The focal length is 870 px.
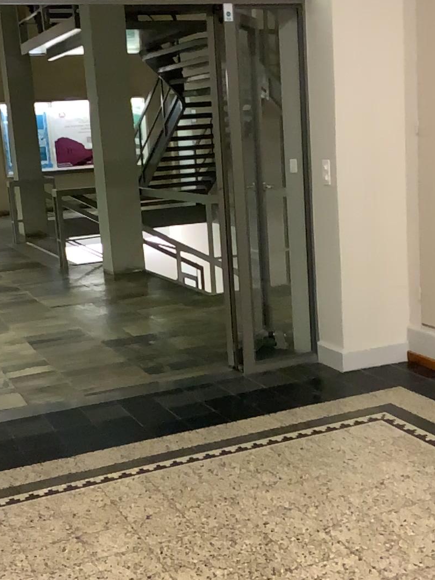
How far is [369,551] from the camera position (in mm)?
2948

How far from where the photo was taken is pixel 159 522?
10.8ft

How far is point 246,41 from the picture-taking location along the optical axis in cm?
487

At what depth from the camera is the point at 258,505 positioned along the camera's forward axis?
3.37 m

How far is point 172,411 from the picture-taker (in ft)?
14.7

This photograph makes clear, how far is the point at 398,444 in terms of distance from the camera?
12.8 feet

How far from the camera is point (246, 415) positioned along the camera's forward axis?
4.33 meters

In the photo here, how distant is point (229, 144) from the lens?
4.90 meters

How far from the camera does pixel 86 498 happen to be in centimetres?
354
